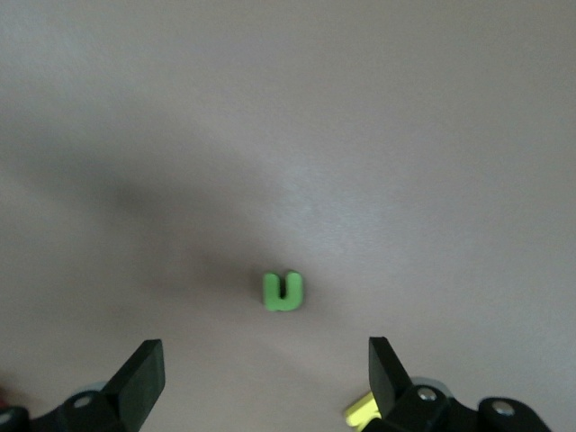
What's the distance between the gripper's fingertips and the small green U-shaped letter?
Approx. 5.9 centimeters
